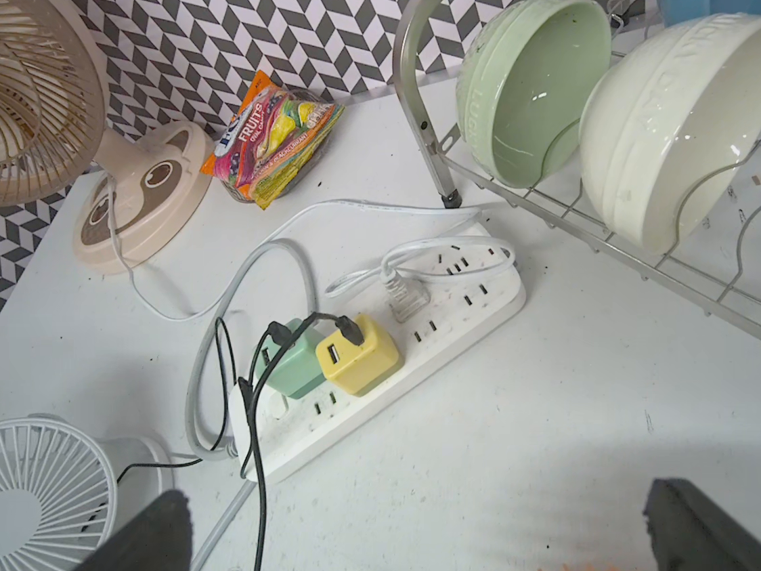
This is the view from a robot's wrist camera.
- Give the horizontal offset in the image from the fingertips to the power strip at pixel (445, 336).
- Right 46 mm
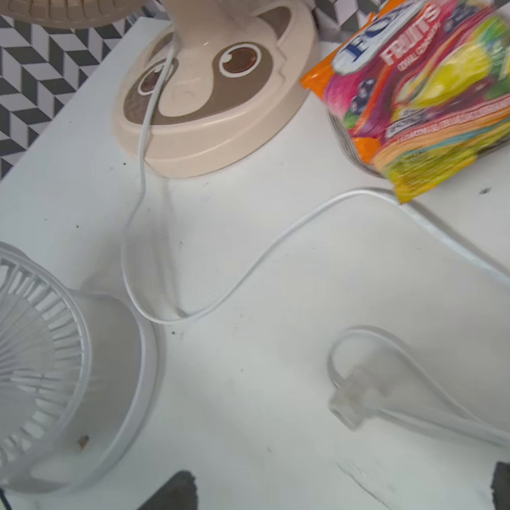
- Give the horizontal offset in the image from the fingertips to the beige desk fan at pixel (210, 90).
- Left 94 mm
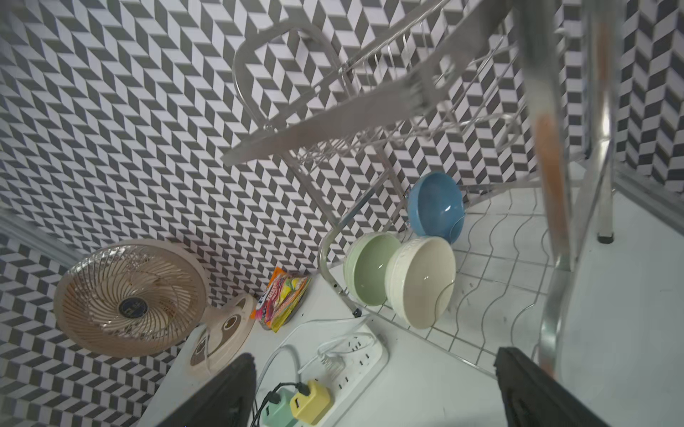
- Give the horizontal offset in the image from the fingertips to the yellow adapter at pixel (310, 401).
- Left 57 mm
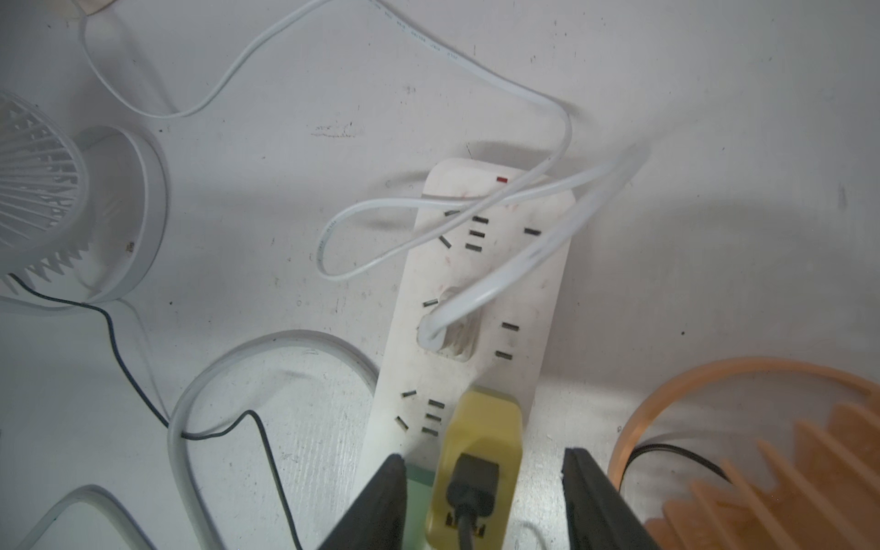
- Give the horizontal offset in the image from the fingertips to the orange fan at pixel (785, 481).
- Right 135 mm
